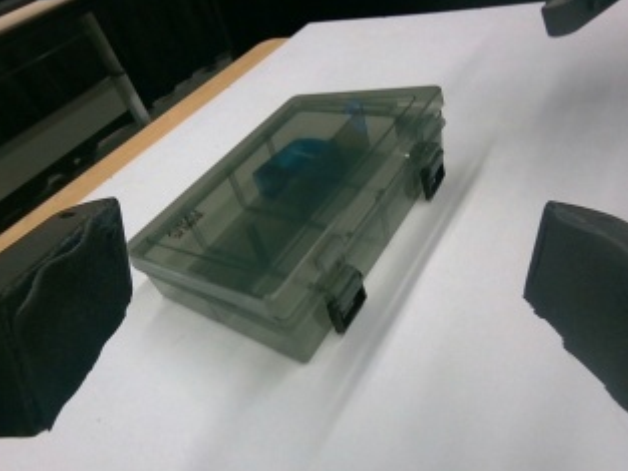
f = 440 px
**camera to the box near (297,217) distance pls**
I'd say 11.9 inches.

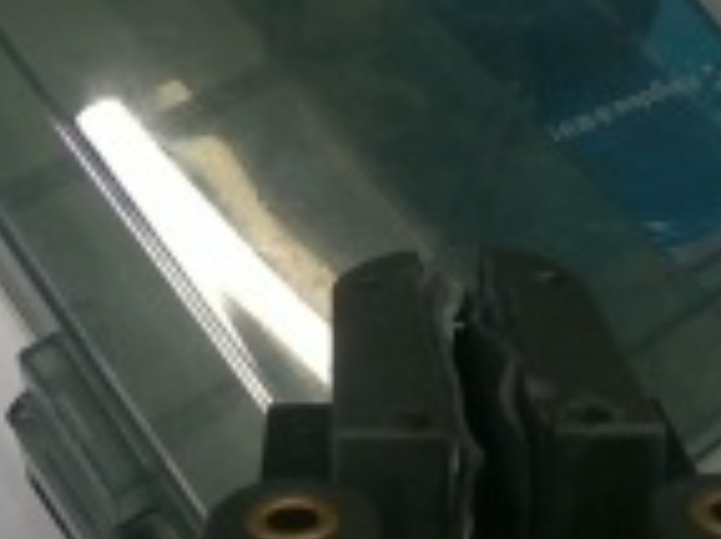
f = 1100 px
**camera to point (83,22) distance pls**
I'd say 7.8 inches.

